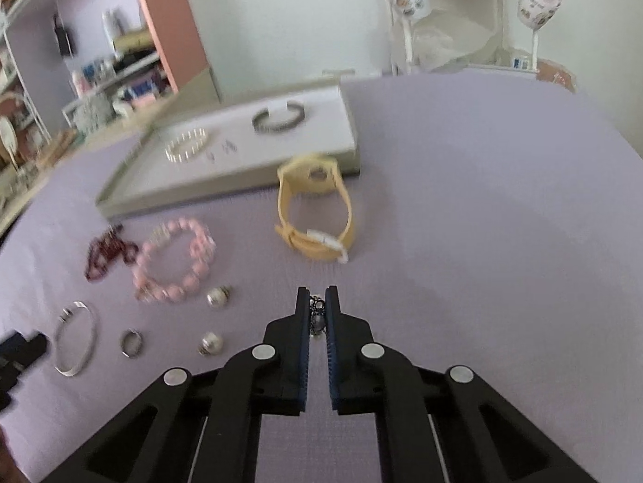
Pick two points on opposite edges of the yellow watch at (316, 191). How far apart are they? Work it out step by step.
Real span ≈ 7.5 cm
Edge pixels: (313, 259), (318, 154)
Span in pixels = √((318 - 313)² + (259 - 154)²) = 105 px
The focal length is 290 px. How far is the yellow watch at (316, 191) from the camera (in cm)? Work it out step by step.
Distance from the camera = focal length · real span / span in pixels = 290 · 7.5 / 105 = 20.7 cm
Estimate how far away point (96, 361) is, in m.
0.155
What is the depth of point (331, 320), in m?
0.096
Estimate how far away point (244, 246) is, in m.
0.210
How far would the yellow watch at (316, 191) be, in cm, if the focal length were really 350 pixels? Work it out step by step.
Distance from the camera = focal length · real span / span in pixels = 350 · 7.5 / 105 = 25.0 cm
